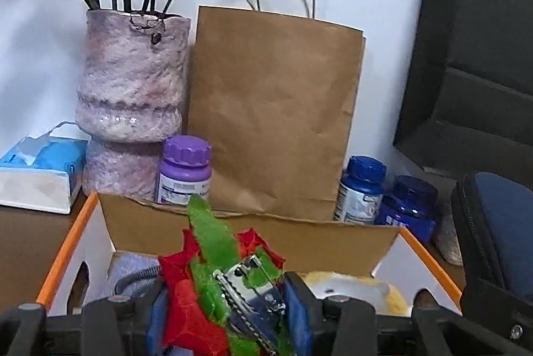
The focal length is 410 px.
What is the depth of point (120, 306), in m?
0.10
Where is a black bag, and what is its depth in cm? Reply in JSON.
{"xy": [513, 26], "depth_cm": 38.6}
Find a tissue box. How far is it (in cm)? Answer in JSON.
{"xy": [38, 173], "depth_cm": 44.5}
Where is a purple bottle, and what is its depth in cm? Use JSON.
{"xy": [185, 166], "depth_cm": 46.2}
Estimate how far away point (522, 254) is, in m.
0.14
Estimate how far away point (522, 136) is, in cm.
42.3
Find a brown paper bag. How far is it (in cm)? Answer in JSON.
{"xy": [274, 81], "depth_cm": 47.2}
